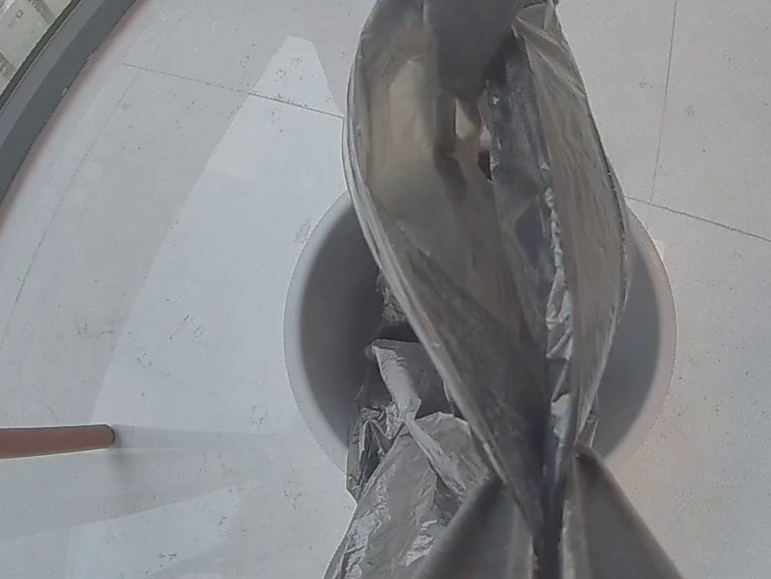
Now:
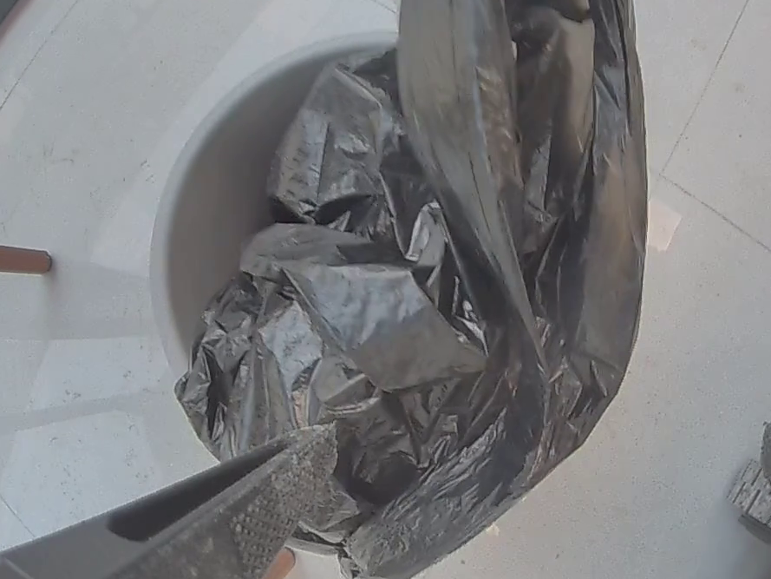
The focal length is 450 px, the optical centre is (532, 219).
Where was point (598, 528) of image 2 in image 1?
[700, 522]
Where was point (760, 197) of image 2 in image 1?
[736, 196]
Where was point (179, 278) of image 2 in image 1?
[318, 393]
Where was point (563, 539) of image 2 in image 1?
[673, 543]
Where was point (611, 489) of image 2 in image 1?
[700, 483]
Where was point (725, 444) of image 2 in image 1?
out of view
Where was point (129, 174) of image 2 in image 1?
[176, 332]
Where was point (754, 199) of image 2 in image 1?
[732, 199]
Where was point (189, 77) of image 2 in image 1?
[211, 230]
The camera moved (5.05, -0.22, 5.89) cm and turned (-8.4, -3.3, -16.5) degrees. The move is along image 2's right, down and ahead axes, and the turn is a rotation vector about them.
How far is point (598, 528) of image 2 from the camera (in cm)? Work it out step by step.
Match in image 1: (700, 522)
Lens distortion: too large to triangulate
Estimated depth ~ 41.1 cm
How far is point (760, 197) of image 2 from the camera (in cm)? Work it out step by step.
Match in image 1: (736, 196)
Lens distortion: too large to triangulate
Estimated depth ~ 51.6 cm
